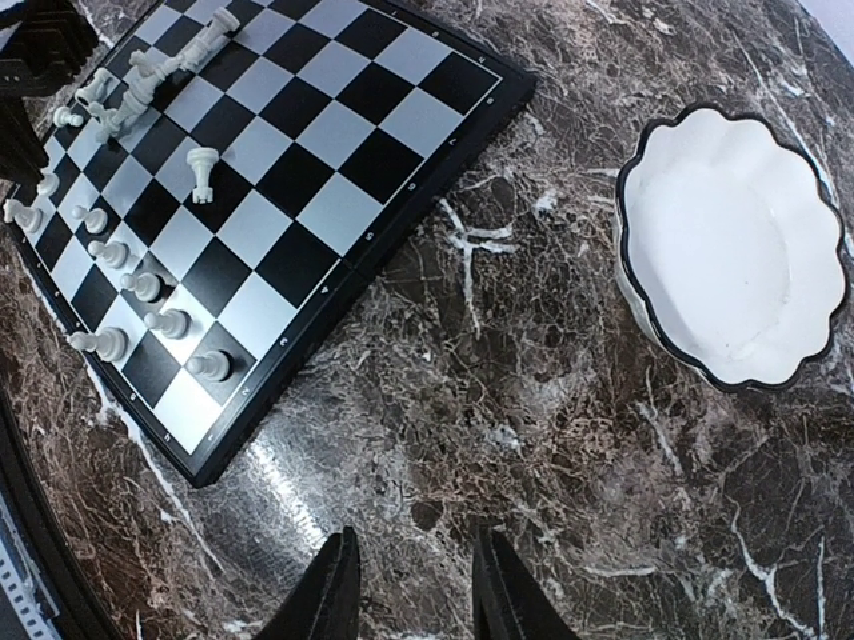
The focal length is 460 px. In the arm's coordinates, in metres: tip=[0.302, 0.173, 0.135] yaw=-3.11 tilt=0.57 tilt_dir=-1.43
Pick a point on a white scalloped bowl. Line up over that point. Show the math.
White scalloped bowl: at (730, 276)
Spot straight below the gripper: (434, 458)
Error right in the picture ≈ 0.159 m
Error up in the picture ≈ 0.087 m
Picture right, in the arm's axes = (cos(yaw), sin(yaw)) = (cos(-3.11), sin(-3.11)) = (-1.000, -0.032)
Picture up, in the arm's axes = (-sin(yaw), cos(yaw)) = (0.032, -1.000)
Move = error right × picture right + error up × picture up = 0.159 × (-1.000, -0.032) + 0.087 × (0.032, -1.000) = (-0.156, -0.092) m
Target = tip + move = (0.302, 0.173) + (-0.156, -0.092) = (0.146, 0.081) m
Distance to move = √((-0.156)² + (-0.092)²) = 0.181 m
Lined up to begin with (within 0.02 m)? 0.181 ≥ 0.02, so no
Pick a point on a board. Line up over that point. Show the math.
Board: at (342, 110)
Spot straight below the gripper: (434, 458)
Error right in the picture ≈ -0.046 m
Error up in the picture ≈ 0.178 m
Picture right, in the arm's axes = (cos(yaw), sin(yaw)) = (cos(-3.11), sin(-3.11)) = (-1.000, -0.032)
Picture up, in the arm's axes = (-sin(yaw), cos(yaw)) = (0.032, -1.000)
Move = error right × picture right + error up × picture up = -0.046 × (-1.000, -0.032) + 0.178 × (0.032, -1.000) = (0.052, -0.177) m
Target = tip + move = (0.302, 0.173) + (0.052, -0.177) = (0.354, -0.004) m
Distance to move = √(0.052² + (-0.177)²) = 0.184 m
Lined up to begin with (within 0.02 m)? 0.184 ≥ 0.02, so no
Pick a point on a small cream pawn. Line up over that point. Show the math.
Small cream pawn: at (114, 254)
Spot straight below the gripper: (434, 458)
Error right in the picture ≈ -0.180 m
Error up in the picture ≈ 0.105 m
Picture right, in the arm's axes = (cos(yaw), sin(yaw)) = (cos(-3.11), sin(-3.11)) = (-1.000, -0.032)
Picture up, in the arm's axes = (-sin(yaw), cos(yaw)) = (0.032, -1.000)
Move = error right × picture right + error up × picture up = -0.180 × (-1.000, -0.032) + 0.105 × (0.032, -1.000) = (0.183, -0.099) m
Target = tip + move = (0.302, 0.173) + (0.183, -0.099) = (0.485, 0.074) m
Distance to move = √(0.183² + (-0.099)²) = 0.208 m
Lined up to begin with (within 0.02 m)? 0.208 ≥ 0.02, so no
